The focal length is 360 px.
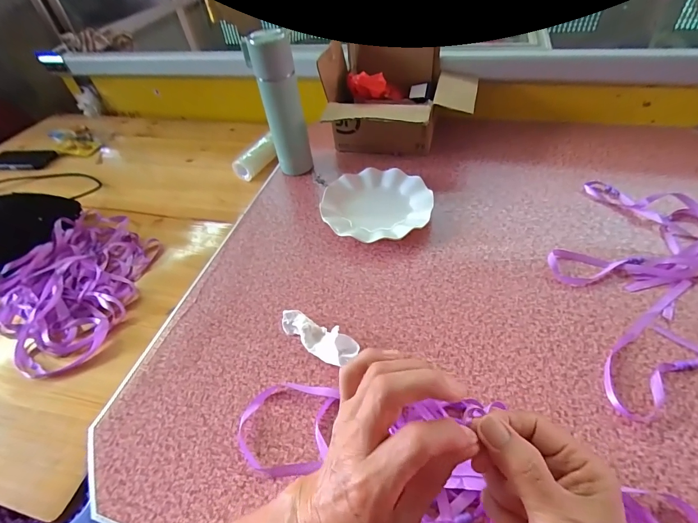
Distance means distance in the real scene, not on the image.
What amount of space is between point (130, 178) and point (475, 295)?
2.388ft

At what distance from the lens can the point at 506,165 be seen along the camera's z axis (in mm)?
664

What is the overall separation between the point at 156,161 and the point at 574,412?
0.869 m

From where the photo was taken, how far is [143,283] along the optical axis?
579mm

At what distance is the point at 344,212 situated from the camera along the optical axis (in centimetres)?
59.6

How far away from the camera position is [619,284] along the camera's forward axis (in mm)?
468

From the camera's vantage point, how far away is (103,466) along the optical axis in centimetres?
37.8

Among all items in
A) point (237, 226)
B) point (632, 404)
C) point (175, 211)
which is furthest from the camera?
point (175, 211)

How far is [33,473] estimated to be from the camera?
40.8 centimetres

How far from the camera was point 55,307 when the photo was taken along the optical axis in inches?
20.75

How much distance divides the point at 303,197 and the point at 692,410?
1.911 ft

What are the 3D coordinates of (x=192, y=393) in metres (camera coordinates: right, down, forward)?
(-0.184, 0.155, 0.423)

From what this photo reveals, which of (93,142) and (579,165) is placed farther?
(93,142)

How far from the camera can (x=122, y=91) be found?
0.933 meters

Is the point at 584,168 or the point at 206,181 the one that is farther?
the point at 206,181

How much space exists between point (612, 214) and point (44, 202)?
93.4cm

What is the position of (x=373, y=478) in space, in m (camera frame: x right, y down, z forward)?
(0.014, 0.122, 0.202)

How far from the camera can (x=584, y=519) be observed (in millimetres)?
192

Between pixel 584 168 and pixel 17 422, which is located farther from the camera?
pixel 584 168

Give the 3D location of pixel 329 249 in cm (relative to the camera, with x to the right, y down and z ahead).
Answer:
(-3.0, -1.8, 55.9)

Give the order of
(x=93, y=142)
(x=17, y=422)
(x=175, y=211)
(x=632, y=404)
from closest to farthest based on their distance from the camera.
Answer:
1. (x=632, y=404)
2. (x=17, y=422)
3. (x=175, y=211)
4. (x=93, y=142)

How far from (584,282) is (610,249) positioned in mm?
79

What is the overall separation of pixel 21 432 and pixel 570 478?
0.565 meters
